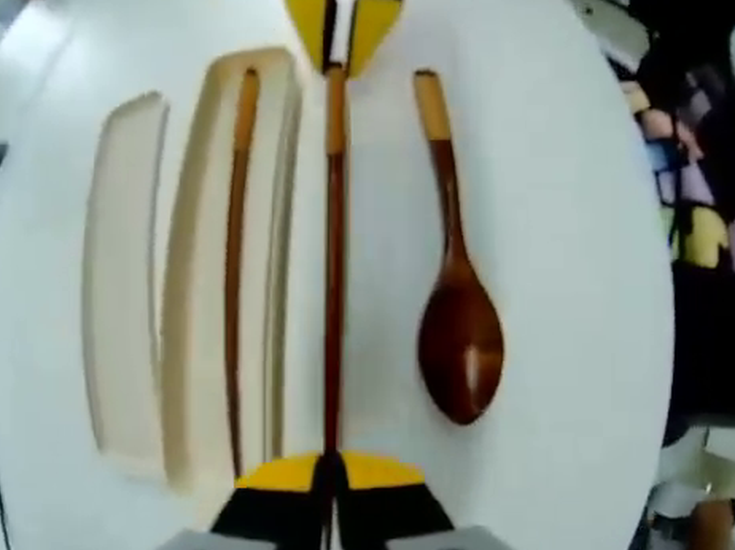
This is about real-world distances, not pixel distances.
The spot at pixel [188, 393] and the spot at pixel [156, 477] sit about 6.0 centimetres from each other.
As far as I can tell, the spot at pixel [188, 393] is 13.7 centimetres from the camera.
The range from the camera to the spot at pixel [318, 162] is 16.0 centimetres.
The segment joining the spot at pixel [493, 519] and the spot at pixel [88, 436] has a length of 24.2 centimetres.
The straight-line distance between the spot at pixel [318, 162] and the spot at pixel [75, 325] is 17.6 centimetres.
